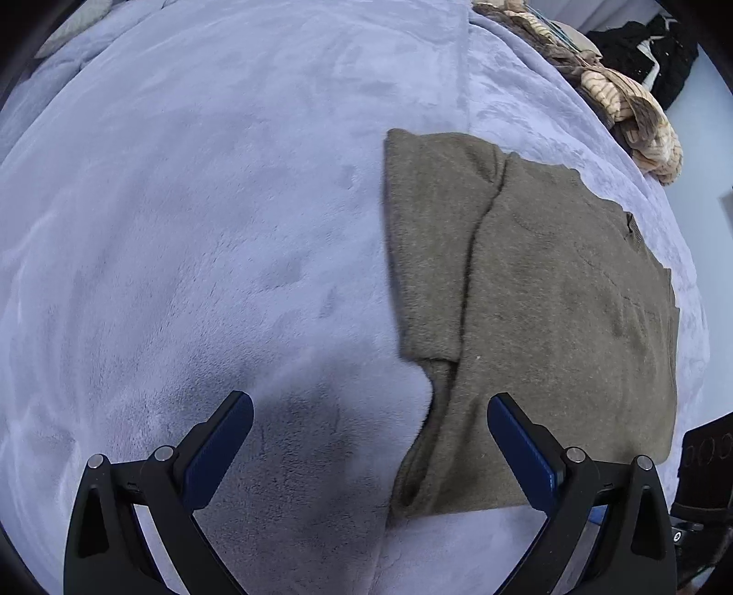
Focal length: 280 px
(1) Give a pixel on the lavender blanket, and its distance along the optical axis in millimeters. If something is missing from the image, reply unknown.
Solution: [183, 228], 124 mm
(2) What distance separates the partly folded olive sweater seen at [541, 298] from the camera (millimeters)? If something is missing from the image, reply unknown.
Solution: Around 159 mm.
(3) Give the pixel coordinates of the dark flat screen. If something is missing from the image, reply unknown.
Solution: unknown
